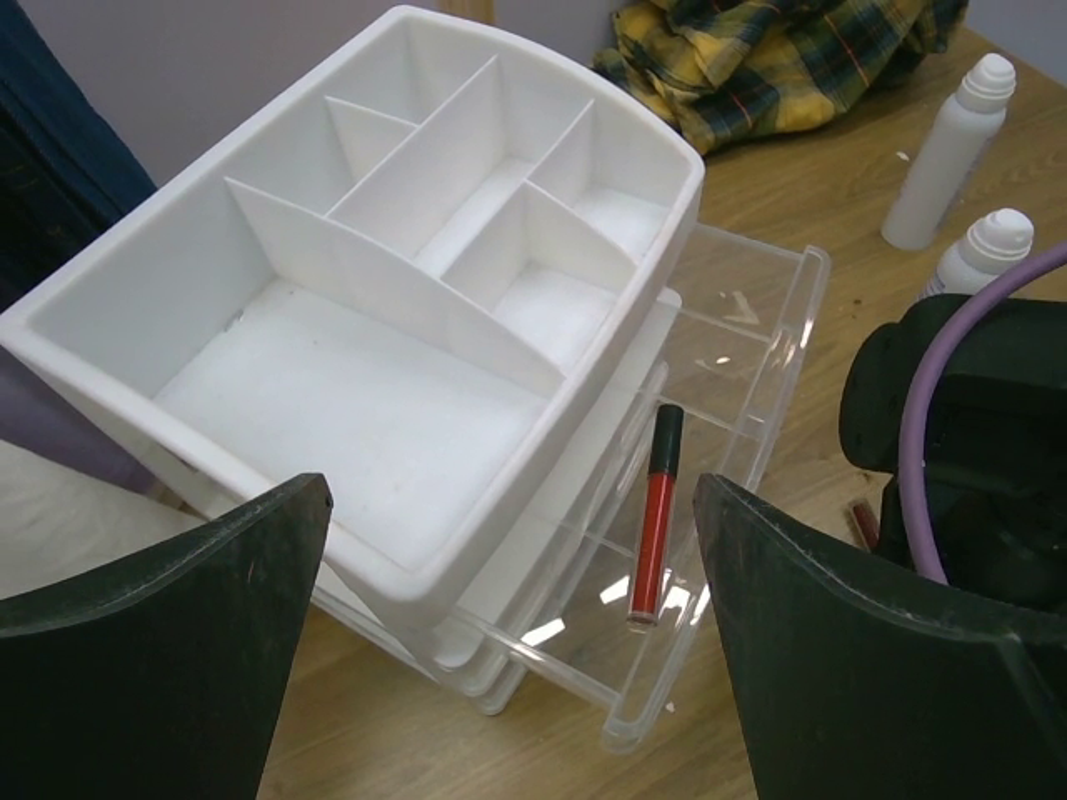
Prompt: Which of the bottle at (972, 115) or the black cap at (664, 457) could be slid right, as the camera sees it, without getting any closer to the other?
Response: the bottle

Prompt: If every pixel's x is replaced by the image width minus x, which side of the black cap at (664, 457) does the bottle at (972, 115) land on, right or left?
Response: left

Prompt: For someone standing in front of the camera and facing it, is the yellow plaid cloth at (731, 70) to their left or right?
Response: left

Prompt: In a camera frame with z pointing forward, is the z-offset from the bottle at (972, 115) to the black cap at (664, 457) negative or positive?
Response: negative

